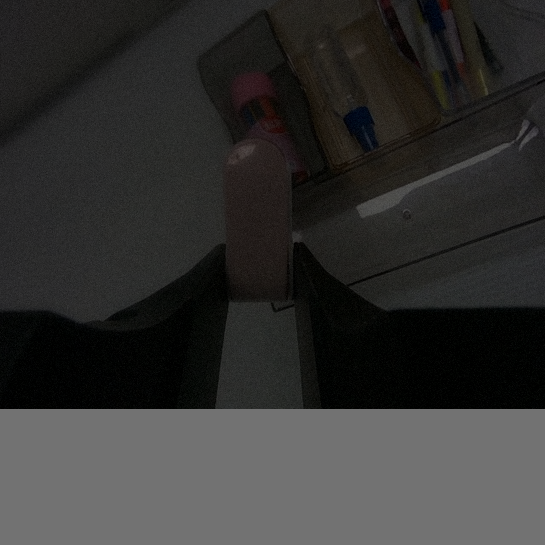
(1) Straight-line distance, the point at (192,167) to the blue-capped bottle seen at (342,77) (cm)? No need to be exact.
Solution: The point at (192,167) and the blue-capped bottle seen at (342,77) sit about 19 centimetres from each other.
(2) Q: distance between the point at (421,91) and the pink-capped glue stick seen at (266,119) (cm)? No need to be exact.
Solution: Taking depth into account, the point at (421,91) and the pink-capped glue stick seen at (266,119) are 13 centimetres apart.
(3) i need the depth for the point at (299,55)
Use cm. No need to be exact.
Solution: Measured from the camera, the point at (299,55) is 31 centimetres away.
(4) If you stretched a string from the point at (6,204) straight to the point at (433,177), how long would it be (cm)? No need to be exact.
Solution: The vector from the point at (6,204) to the point at (433,177) has a length of 58 centimetres.
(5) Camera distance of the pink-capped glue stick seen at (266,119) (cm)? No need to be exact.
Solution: The picture puts the pink-capped glue stick seen at (266,119) at a depth of 29 centimetres.
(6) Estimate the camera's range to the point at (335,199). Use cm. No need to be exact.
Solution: The scene depth at the point at (335,199) is 30 centimetres.
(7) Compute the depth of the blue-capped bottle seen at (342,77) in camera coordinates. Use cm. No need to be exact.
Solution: The distance between the lens and the blue-capped bottle seen at (342,77) is 28 centimetres.
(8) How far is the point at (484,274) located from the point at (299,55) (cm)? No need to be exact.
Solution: Straight-line distance, the point at (484,274) to the point at (299,55): 24 centimetres.
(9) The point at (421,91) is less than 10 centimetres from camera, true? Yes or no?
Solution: No.
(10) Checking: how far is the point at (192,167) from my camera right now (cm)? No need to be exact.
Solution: The point at (192,167) lies at roughly 37 centimetres from the camera.
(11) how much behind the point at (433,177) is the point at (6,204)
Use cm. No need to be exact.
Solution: The distance from the camera to the point at (6,204) minus the distance to the point at (433,177) comes out to 23 centimetres.
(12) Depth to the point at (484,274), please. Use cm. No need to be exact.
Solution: The point at (484,274) appears at a camera distance of 25 centimetres.
